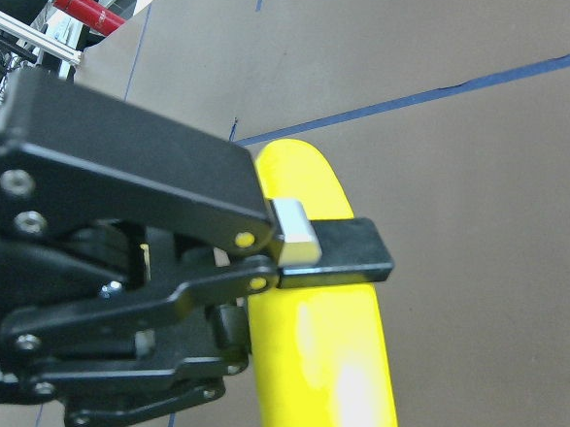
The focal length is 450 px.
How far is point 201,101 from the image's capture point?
680mm

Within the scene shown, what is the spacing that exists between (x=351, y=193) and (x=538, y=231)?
16.4 centimetres

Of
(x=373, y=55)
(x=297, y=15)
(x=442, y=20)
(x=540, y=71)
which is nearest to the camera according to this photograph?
(x=540, y=71)

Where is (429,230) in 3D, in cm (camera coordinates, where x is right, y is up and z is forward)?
(11.3, -1.3, 35.3)

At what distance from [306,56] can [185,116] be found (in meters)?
0.253

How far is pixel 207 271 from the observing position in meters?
0.121

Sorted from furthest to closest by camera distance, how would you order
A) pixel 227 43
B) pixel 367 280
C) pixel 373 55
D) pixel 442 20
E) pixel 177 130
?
1. pixel 227 43
2. pixel 373 55
3. pixel 442 20
4. pixel 367 280
5. pixel 177 130

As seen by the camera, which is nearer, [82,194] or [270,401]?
[82,194]

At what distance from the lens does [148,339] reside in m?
0.142

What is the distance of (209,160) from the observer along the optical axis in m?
0.113

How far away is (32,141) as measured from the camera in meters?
0.084

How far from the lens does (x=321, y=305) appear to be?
0.131 meters

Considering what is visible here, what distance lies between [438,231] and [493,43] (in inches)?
6.21

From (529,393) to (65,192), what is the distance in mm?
291

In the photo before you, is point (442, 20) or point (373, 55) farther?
point (373, 55)

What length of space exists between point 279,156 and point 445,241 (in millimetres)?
210

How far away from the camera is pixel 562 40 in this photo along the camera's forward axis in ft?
1.058

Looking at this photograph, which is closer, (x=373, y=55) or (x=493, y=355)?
(x=493, y=355)

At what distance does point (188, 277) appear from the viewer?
119 mm

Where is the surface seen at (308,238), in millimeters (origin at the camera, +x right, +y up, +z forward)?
(7, -7, 127)

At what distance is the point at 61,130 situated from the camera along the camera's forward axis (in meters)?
0.090

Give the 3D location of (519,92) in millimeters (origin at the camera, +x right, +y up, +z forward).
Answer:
(172, 89, 334)

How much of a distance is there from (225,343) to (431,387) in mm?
224
